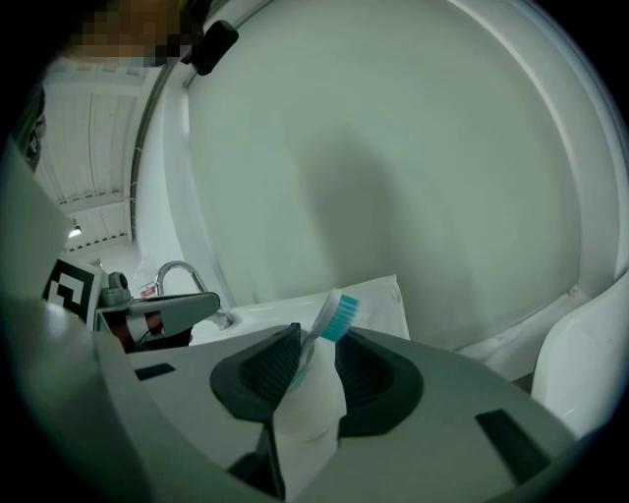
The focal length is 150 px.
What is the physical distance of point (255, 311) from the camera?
15.31 inches

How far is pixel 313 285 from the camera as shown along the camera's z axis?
46.4cm

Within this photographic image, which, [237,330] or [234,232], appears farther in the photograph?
[234,232]

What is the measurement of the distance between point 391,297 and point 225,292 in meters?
0.751

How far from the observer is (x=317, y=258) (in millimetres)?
434

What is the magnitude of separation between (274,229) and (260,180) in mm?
173

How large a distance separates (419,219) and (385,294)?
20.6 centimetres

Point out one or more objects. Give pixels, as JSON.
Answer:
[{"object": "toothbrush", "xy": [337, 313]}]

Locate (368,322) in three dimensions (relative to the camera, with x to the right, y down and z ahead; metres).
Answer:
(0.090, 0.125, 0.237)

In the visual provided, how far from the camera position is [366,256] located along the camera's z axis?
0.377m

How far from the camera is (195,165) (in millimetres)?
604

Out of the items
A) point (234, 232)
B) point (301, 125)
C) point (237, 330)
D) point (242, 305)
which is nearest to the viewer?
point (301, 125)

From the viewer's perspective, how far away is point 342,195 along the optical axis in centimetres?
36.3

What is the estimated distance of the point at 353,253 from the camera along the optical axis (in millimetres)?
389

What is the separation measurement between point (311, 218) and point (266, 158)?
25.3 centimetres

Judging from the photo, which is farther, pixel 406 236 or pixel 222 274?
pixel 222 274

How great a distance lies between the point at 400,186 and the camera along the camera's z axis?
30.4 centimetres

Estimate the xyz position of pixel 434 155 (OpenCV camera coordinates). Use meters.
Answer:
(0.274, -0.221, 0.253)
